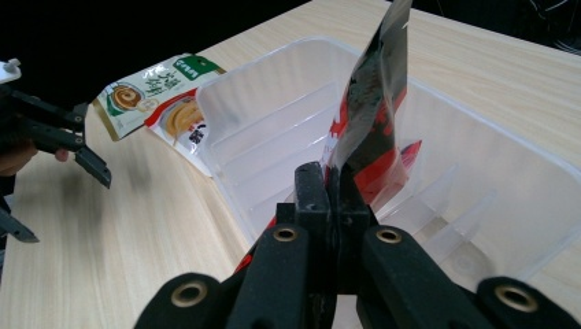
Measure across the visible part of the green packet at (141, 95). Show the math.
Real size ≈ 17.4 cm
Edge pixels: (103, 119), (202, 58)
Apparent size = √((202 - 103)² + (119 - 58)²) = 116 px
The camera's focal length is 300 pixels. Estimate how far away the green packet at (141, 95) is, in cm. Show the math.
Depth = focal length · real size / apparent size = 300 · 17.4 / 116 = 45.0 cm
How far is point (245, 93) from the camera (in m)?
0.270
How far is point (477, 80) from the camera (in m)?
0.324
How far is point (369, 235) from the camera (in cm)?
7.0
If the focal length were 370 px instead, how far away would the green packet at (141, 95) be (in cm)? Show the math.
Depth = focal length · real size / apparent size = 370 · 17.4 / 116 = 55.5 cm
